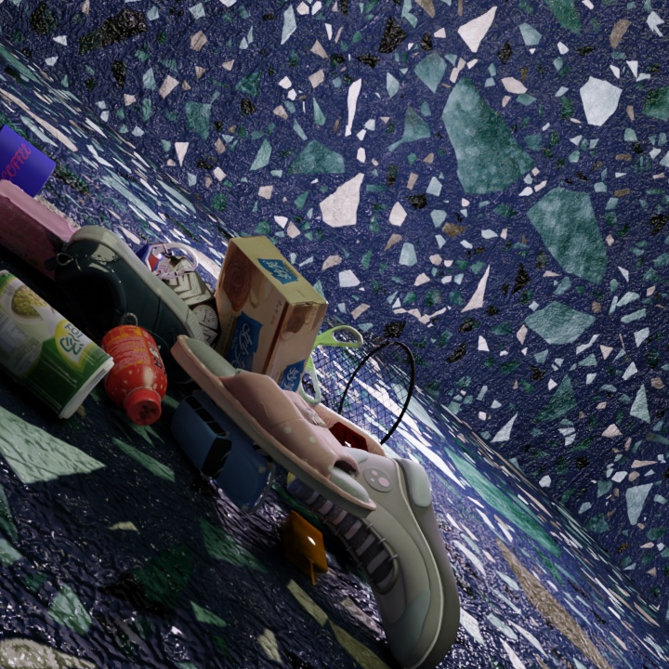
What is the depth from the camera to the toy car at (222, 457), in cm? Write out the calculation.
Edge pixels: (176, 407), (264, 493)
Actual span across the line of sight: about 12.2 cm
Span in pixels = sqrt((264 - 176)^2 + (493 - 407)^2) = 123 px
Focal length: about 850 px
Distance from the camera = focal length * actual span / span in pixels = 850 * 12.2 / 123 = 84.3 cm
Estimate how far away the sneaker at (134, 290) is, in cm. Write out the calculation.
Edge pixels: (58, 252), (189, 380)
Actual span across the line of sight: about 20.3 cm
Span in pixels = sqrt((189 - 58)^2 + (380 - 252)^2) = 183 px
Distance from the camera = focal length * actual span / span in pixels = 850 * 20.3 / 183 = 94.3 cm
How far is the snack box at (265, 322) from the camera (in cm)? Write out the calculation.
Edge pixels: (271, 242), (232, 365)
Actual span across the line of sight: about 15.7 cm
Span in pixels = sqrt((271 - 232)^2 + (365 - 242)^2) = 129 px
Distance from the camera = focal length * actual span / span in pixels = 850 * 15.7 / 129 = 103.4 cm
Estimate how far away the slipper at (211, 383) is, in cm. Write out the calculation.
Edge pixels: (181, 335), (372, 511)
Actual span across the line of sight: about 25.9 cm
Span in pixels = sqrt((372 - 181)^2 + (511 - 335)^2) = 260 px
Distance from the camera = focal length * actual span / span in pixels = 850 * 25.9 / 260 = 84.7 cm
